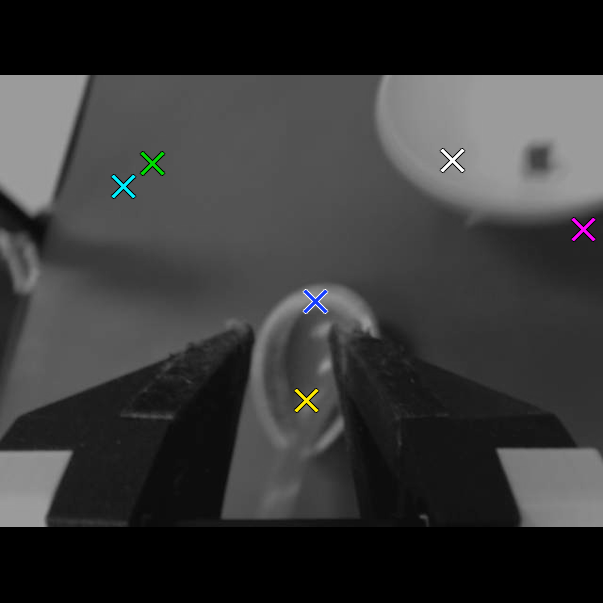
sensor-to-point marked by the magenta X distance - 32.2 cm
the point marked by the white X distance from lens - 34.2 cm
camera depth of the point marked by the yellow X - 30.3 cm
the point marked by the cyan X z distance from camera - 44.2 cm
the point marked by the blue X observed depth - 32.1 cm
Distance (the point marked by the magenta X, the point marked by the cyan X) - 30.4 cm
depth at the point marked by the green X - 44.4 cm
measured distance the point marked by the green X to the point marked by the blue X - 19.6 cm
